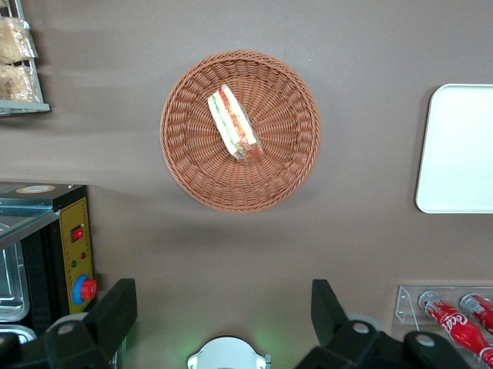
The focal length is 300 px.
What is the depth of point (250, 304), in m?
0.692
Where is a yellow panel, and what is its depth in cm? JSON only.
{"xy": [73, 246], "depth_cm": 56.6}
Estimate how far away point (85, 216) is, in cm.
60.7
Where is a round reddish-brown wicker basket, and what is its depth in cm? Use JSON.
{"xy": [184, 154], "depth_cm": 58.6}
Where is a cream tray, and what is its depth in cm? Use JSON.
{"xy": [461, 146], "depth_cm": 61.1}
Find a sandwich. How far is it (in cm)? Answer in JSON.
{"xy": [232, 127], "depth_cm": 49.2}
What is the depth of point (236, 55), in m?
0.512
